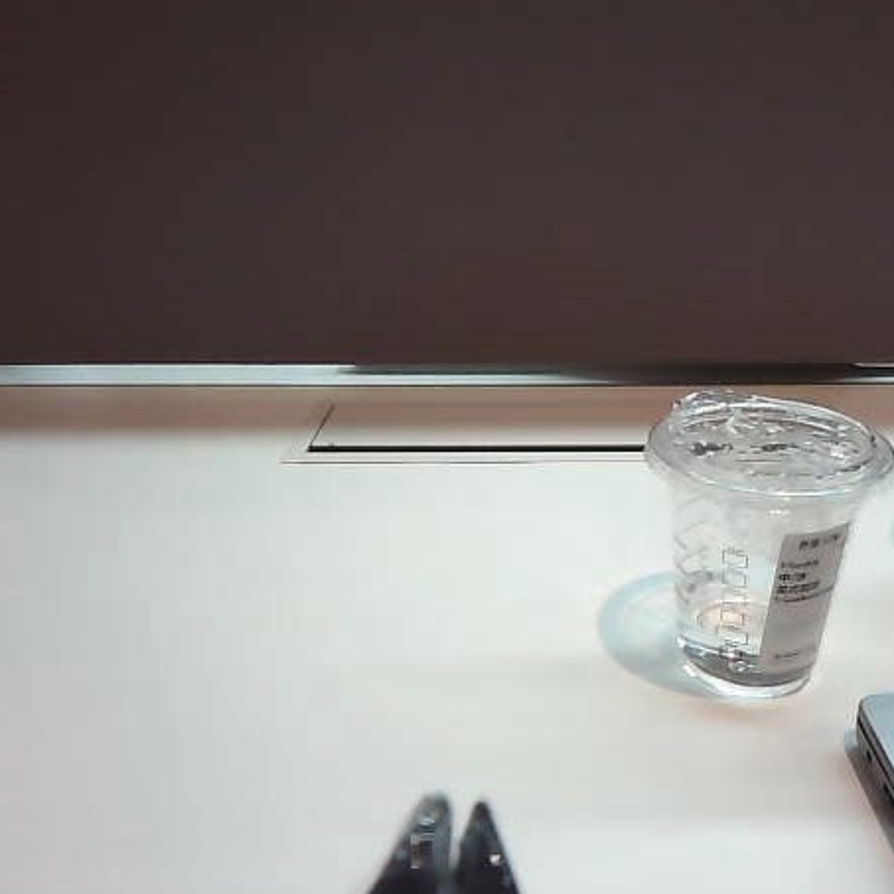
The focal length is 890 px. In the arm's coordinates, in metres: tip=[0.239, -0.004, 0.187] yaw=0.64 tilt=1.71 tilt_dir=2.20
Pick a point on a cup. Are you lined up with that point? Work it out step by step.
Cup: pixel (766, 547)
Going straight down, the gripper lands: below the image
Offset right in the image: about 0.092 m
Offset up in the image: about 0.234 m
Image right, in the arm's axes = (cos(yaw), sin(yaw)) = (cos(0.64), sin(0.64)) = (0.802, 0.597)
Image up, in the arm's axes = (-sin(yaw), cos(yaw)) = (-0.597, 0.802)
Move = offset right * image right + offset up * image up = 0.092 * (0.802, 0.597) + 0.234 * (-0.597, 0.802) = (-0.066, 0.243) m
Target = tip + move = (0.239, -0.004) + (-0.066, 0.243) = (0.173, 0.239) m
Distance to move = sqrt((-0.066)^2 + 0.243^2) = 0.252 m
Lined up (within 0.02 m)? 0.252 >= 0.02, so no
